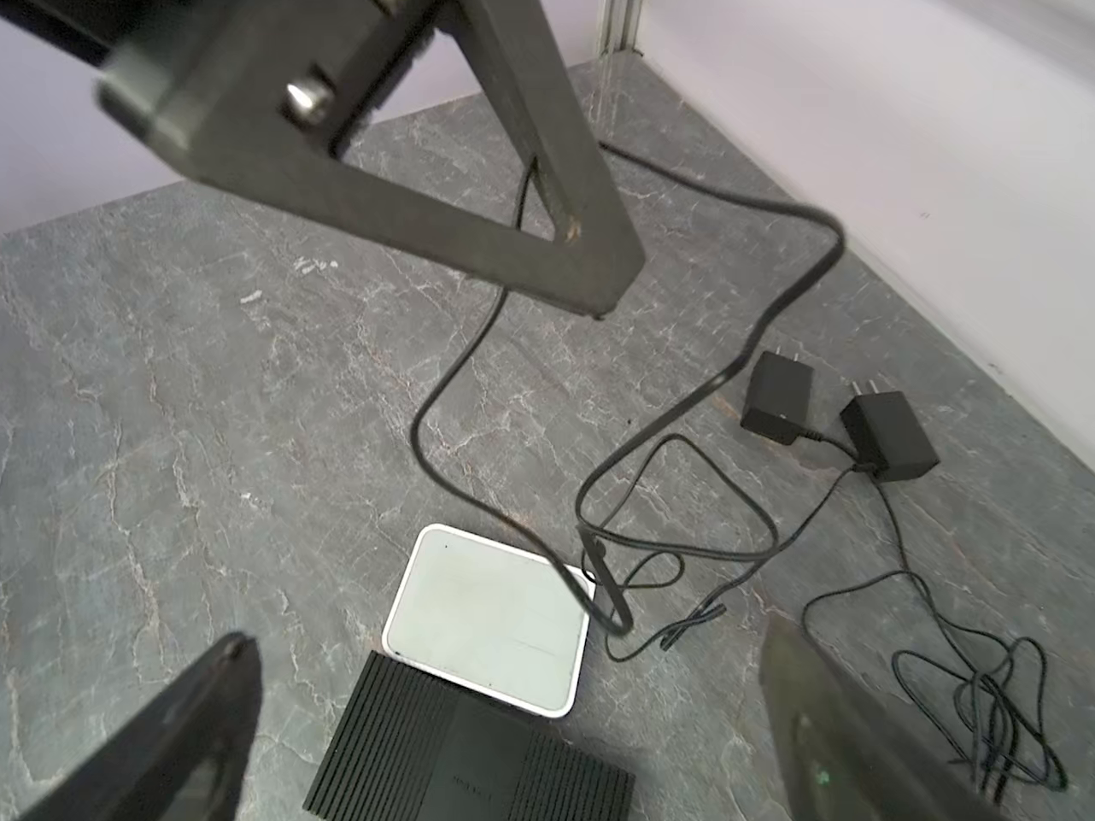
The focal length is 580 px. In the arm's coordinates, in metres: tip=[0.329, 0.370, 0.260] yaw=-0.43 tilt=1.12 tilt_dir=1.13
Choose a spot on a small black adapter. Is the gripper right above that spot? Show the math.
Small black adapter: pixel (879, 418)
Where the gripper would land: (501, 758)
Offset right in the image ≈ 0.247 m
Offset up in the image ≈ 0.168 m
Image right, in the arm's axes = (cos(yaw), sin(yaw)) = (cos(-0.43), sin(-0.43)) = (0.909, -0.417)
Image up, in the arm's axes = (-sin(yaw), cos(yaw)) = (0.417, 0.909)
Move = offset right × image right + offset up × image up = 0.247 × (0.909, -0.417) + 0.168 × (0.417, 0.909) = (0.295, 0.050) m
Goal = tip + move = (0.329, 0.370) + (0.295, 0.050) = (0.624, 0.420) m
Length of the move = √(0.295² + 0.050²) = 0.299 m
Lined up (within 0.02 m)? 0.299 ≥ 0.02, so no
